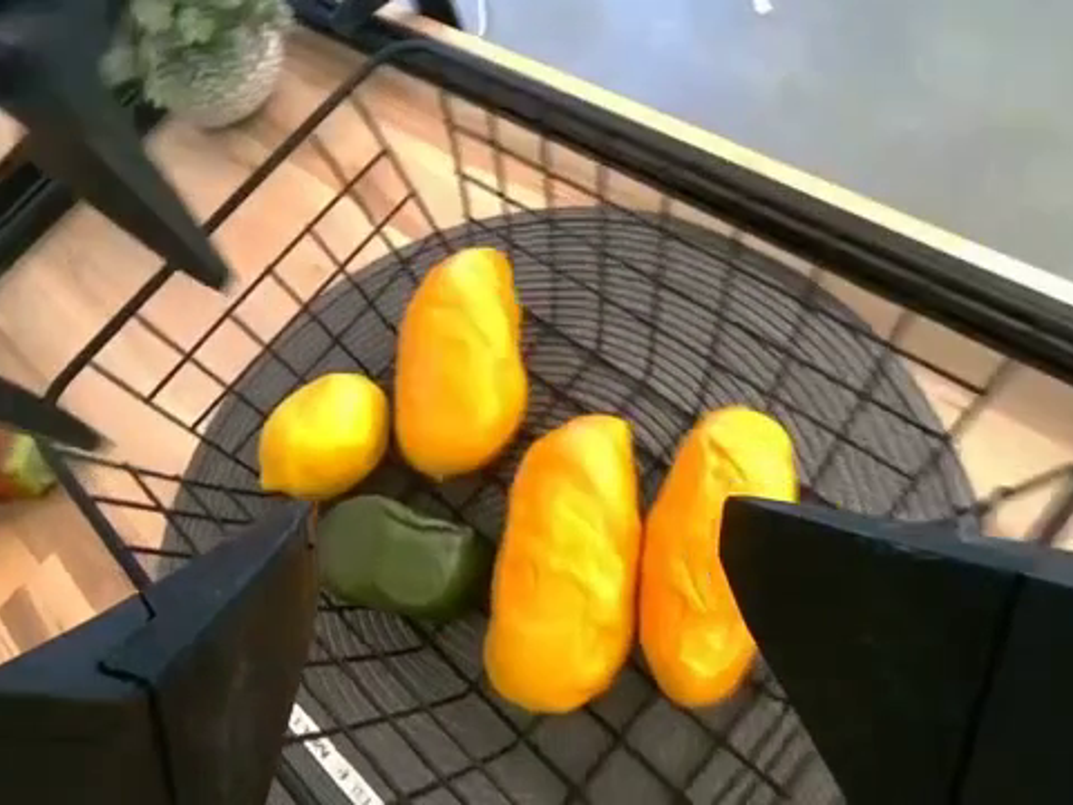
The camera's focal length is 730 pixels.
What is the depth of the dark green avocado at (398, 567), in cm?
29.1
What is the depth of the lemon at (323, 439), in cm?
34.4
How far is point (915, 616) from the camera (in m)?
0.068
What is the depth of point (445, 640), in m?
0.323
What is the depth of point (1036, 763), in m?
0.057
